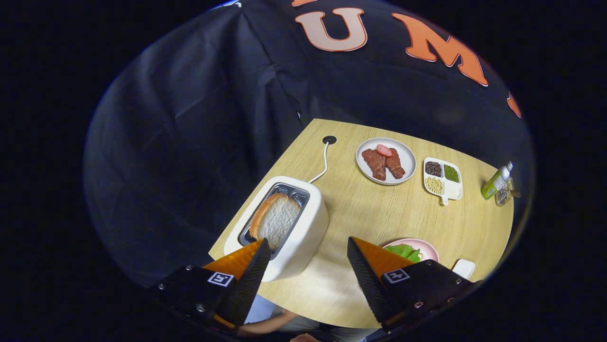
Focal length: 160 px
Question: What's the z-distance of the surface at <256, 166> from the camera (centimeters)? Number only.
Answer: 98.5

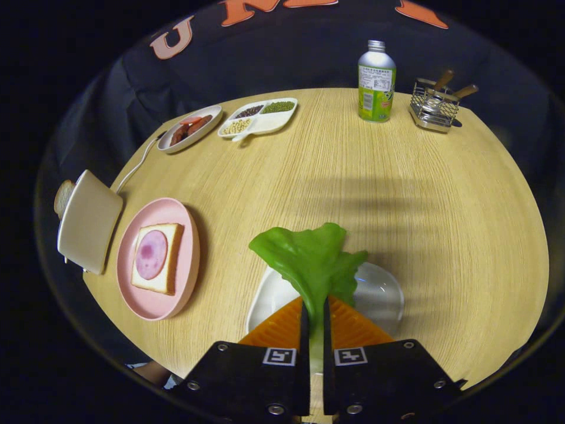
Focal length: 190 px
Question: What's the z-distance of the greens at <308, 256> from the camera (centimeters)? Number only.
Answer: 15.7

